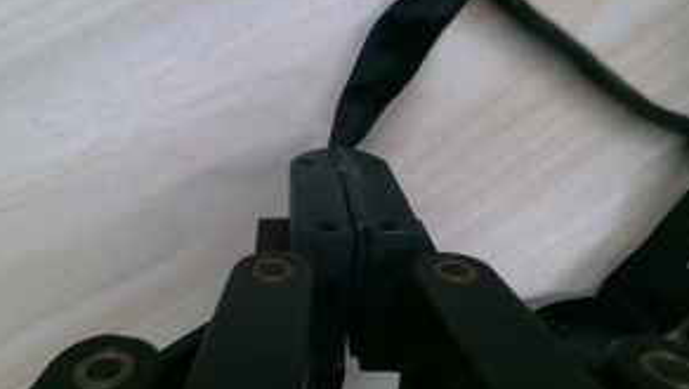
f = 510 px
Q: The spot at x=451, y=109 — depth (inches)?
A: 5 in.
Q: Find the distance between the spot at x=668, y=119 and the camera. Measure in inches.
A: 5 in.
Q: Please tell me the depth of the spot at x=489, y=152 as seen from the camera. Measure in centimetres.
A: 13 cm.
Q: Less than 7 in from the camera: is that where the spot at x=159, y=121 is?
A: Yes.
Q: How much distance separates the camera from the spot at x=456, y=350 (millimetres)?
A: 63 mm.
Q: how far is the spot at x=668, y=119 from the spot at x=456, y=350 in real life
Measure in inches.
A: 4 in.
